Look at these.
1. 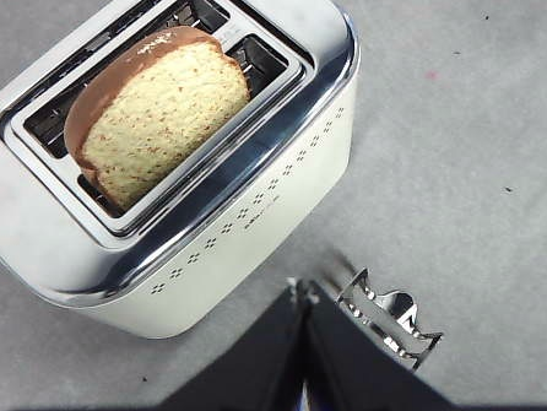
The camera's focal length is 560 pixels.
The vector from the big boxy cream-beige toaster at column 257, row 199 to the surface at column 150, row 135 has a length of 7.8 centimetres.
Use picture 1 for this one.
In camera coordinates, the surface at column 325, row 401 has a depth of 9.5 centimetres.
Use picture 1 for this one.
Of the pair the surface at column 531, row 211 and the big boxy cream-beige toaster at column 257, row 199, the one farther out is the surface at column 531, row 211.
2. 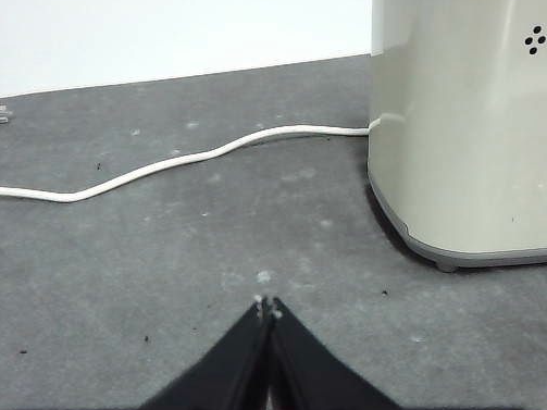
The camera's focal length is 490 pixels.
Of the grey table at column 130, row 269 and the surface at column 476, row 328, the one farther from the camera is the grey table at column 130, row 269.
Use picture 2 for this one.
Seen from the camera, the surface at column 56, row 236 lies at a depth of 38.7 centimetres.
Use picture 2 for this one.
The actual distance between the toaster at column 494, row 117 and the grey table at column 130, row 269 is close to 24.7 centimetres.
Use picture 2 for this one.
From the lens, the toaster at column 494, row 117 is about 24.8 centimetres away.
